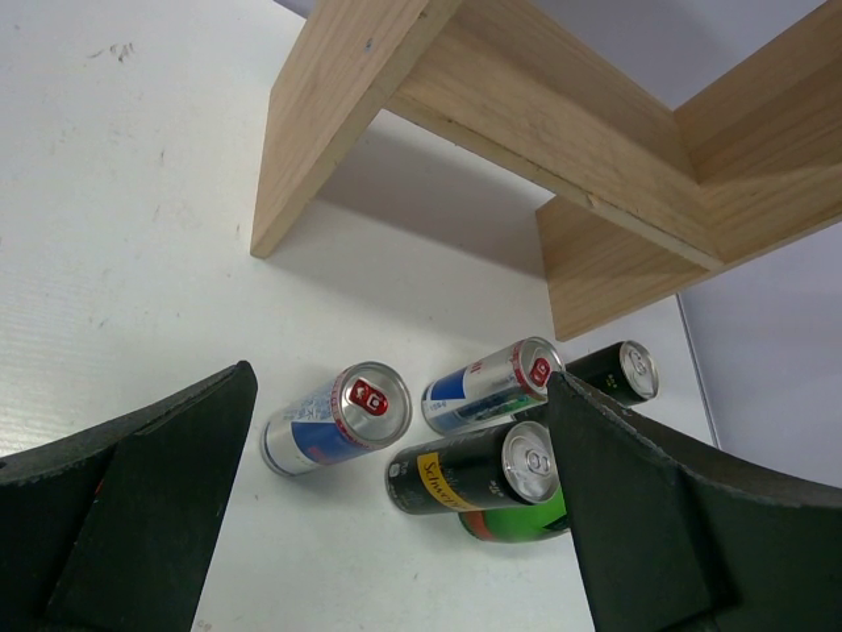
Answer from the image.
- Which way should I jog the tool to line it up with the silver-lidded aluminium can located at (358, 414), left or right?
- Going by the photo, left.
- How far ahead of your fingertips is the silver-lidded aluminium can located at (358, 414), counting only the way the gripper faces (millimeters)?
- 68 mm from the fingertips.
